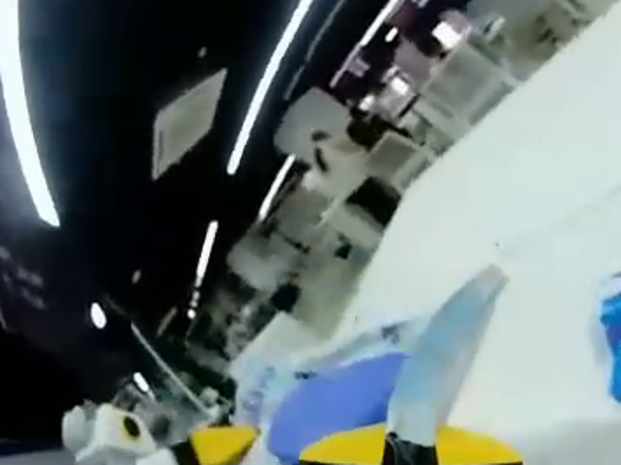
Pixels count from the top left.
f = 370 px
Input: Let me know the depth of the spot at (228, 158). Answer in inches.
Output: 201.9
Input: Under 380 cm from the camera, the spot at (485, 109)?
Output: Yes
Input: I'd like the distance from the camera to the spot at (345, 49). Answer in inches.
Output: 191.2
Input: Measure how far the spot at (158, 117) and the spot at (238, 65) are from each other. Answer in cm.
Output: 144.6
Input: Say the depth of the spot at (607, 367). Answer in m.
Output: 0.169
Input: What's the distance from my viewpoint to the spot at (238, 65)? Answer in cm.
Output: 378.3
